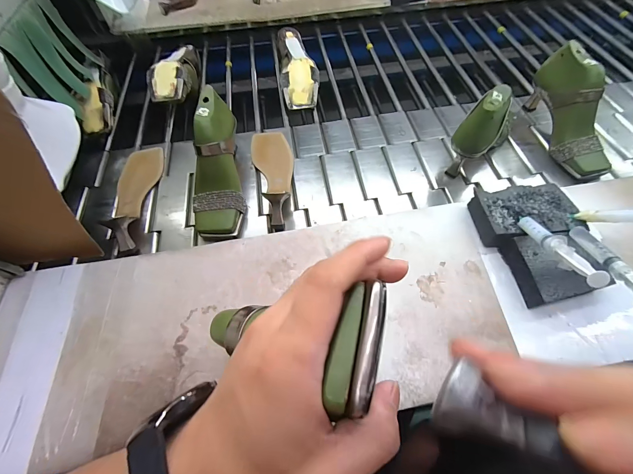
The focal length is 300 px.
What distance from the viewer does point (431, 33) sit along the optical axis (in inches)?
33.00

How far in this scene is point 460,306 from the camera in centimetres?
38.0

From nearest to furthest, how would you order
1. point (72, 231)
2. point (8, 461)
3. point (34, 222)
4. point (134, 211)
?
point (8, 461) < point (34, 222) < point (72, 231) < point (134, 211)

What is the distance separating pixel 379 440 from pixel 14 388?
43.5 centimetres

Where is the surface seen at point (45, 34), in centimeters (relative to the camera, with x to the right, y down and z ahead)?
(-48.6, -36.3, 53.2)

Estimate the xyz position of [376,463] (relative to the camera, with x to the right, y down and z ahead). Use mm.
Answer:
(28, 104, 136)

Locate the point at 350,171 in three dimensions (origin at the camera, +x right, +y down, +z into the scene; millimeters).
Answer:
(65, -125, 569)

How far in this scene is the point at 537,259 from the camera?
37.2 cm

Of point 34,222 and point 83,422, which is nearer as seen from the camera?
point 83,422

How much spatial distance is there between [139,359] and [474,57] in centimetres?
99.5

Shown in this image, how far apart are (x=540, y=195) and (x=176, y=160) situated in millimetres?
627

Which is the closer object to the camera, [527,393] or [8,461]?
[527,393]

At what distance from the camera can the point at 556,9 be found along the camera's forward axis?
910 millimetres

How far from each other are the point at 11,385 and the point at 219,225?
1.004 feet

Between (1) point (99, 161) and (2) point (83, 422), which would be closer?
(2) point (83, 422)

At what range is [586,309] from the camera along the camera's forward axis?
1.218 feet

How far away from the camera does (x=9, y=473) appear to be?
12.01 inches

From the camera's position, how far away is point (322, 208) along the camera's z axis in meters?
0.53

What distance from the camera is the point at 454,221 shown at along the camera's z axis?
44.0 cm

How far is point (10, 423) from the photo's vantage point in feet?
1.06

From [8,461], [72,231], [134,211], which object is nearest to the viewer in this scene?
[8,461]

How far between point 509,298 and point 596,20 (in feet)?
3.46

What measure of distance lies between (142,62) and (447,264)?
909 millimetres
